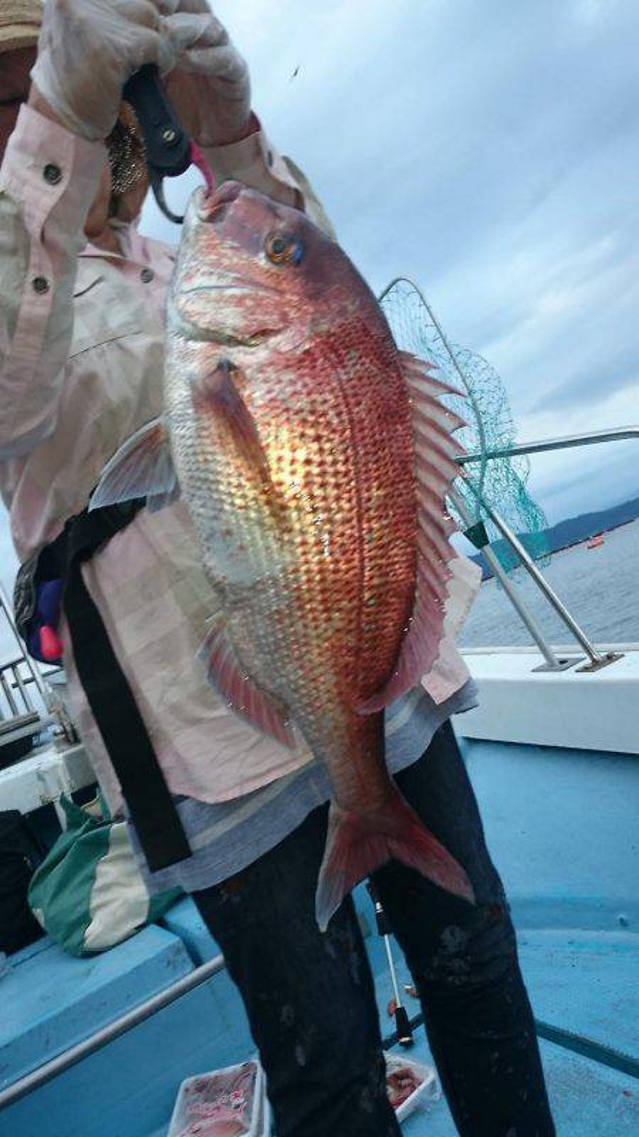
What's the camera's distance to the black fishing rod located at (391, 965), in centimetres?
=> Depth: 156.5 centimetres.
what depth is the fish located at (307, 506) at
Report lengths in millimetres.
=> Around 769 millimetres.
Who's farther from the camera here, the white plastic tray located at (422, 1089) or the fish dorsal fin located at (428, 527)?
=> That would be the white plastic tray.
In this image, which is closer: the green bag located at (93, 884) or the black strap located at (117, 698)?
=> Going with the black strap.
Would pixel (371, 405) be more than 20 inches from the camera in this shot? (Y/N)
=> Y
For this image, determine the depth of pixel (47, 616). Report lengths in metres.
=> Pixel (47, 616) sits about 0.890 metres away.
